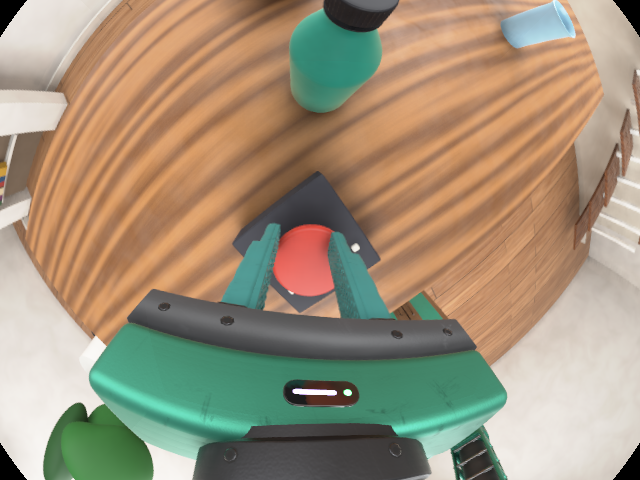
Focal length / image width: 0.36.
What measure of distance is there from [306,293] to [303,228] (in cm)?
6.9

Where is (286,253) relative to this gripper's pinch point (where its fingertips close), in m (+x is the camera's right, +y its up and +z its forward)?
(-0.017, -0.012, 0.003)

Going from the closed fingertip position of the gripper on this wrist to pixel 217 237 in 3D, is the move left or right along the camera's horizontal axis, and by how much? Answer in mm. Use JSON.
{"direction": "left", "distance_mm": 117}

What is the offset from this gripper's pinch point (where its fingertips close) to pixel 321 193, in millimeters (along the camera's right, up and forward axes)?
(16, 46, 14)

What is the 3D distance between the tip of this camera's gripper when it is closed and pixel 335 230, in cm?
4.4

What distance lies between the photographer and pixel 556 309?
194.8 cm

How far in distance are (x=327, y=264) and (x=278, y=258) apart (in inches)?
1.86

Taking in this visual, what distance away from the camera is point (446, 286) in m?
1.49

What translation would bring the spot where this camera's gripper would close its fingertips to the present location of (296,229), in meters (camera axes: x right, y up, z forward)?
(-0.007, 0.010, -0.001)

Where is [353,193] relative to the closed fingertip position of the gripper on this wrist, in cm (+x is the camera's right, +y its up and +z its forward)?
(5.5, 5.6, 6.3)

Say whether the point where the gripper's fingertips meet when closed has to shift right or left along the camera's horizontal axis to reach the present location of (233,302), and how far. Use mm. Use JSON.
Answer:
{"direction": "left", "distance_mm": 23}

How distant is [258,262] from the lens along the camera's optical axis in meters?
0.13

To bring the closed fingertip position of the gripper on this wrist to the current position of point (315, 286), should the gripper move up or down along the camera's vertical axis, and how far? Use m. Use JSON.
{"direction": "down", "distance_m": 0.047}

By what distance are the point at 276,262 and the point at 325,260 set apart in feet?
0.15

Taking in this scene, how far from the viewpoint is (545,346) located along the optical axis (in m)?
1.76

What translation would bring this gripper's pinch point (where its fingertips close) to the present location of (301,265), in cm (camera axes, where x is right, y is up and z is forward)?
(-0.3, -2.4, 0.9)

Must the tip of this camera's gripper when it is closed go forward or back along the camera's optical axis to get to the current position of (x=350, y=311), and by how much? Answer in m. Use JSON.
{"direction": "back", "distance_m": 0.096}

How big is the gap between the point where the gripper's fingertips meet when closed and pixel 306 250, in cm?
1.1

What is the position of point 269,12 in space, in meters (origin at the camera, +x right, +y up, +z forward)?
(-0.061, 0.274, 0.172)

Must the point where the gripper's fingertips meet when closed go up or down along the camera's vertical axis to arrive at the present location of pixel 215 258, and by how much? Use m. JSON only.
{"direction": "down", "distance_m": 0.025}
